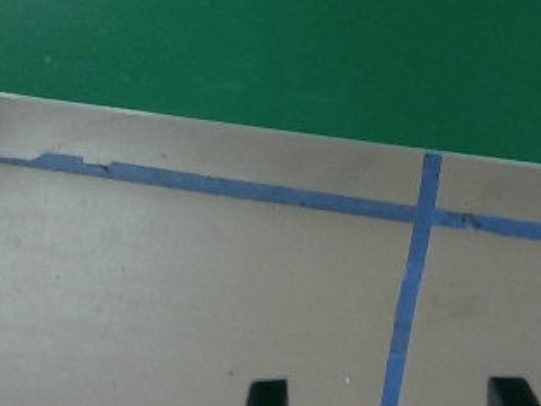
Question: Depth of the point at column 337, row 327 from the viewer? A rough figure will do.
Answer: Close to 0.47 m.

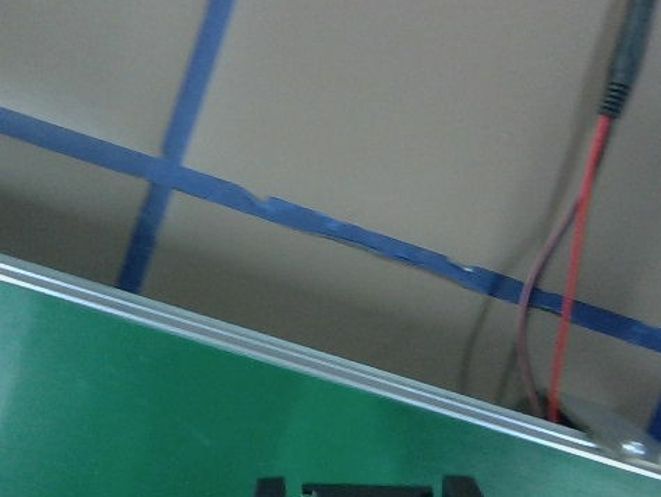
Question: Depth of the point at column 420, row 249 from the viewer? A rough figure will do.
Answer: Close to 0.27 m.

